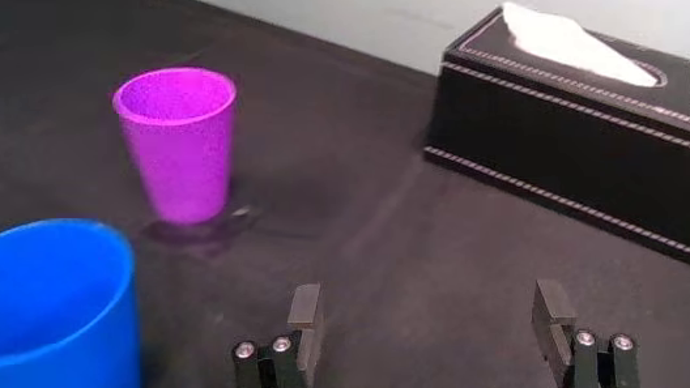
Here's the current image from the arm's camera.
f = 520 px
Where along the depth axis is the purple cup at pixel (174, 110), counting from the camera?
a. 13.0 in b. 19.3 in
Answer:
a
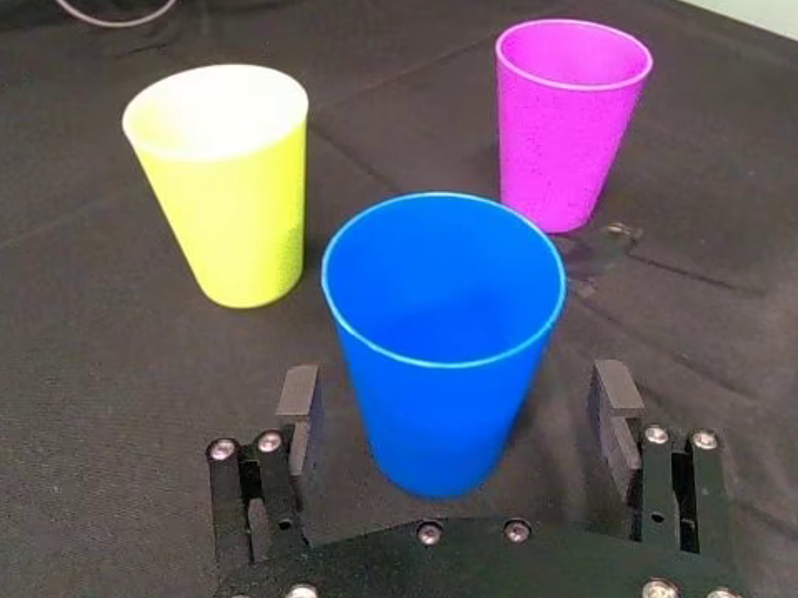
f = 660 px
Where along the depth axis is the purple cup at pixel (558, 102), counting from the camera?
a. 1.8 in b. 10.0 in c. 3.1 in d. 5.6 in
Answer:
b
